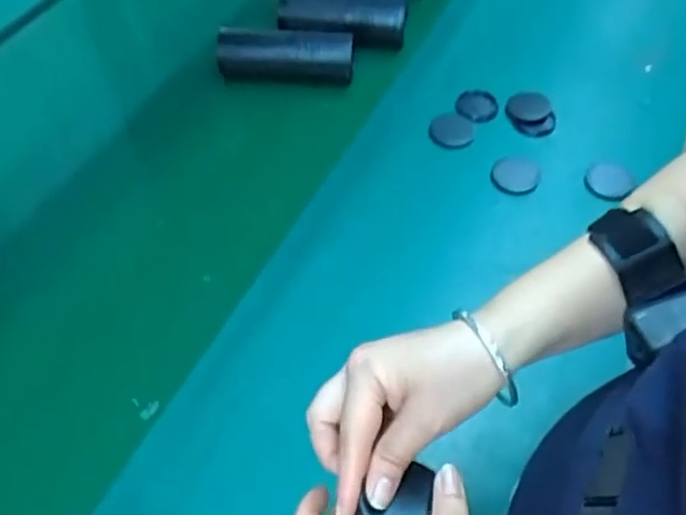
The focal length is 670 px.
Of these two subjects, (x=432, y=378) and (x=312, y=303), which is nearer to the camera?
(x=432, y=378)

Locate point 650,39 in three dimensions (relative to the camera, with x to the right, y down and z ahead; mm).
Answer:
(493, -349, 1042)

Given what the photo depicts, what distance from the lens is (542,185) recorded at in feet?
2.37

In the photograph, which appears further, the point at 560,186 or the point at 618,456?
the point at 560,186

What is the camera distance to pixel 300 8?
2.893 ft

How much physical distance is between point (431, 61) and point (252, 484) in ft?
1.99

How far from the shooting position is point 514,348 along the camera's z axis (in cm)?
35.2

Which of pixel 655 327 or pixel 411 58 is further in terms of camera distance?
pixel 411 58

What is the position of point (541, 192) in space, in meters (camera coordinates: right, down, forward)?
(0.217, -0.071, 0.715)

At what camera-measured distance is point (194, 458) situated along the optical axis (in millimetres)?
589

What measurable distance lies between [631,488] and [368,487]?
13.7 cm

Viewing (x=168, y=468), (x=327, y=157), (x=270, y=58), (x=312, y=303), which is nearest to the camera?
(x=168, y=468)

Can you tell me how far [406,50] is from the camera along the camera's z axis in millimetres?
893

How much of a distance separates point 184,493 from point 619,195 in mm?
525

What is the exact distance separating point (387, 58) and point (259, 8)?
24.2 centimetres

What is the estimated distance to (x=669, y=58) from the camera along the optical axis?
40.59 inches

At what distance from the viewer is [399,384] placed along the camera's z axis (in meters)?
0.35

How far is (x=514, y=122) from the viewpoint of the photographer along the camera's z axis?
783 mm

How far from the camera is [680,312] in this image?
336 millimetres

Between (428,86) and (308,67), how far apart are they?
0.585 ft

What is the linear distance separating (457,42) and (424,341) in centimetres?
70.2

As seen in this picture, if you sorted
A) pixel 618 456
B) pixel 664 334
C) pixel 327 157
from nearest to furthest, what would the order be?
pixel 618 456
pixel 664 334
pixel 327 157

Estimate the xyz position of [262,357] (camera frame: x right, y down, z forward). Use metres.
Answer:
(-0.080, 0.100, 0.673)
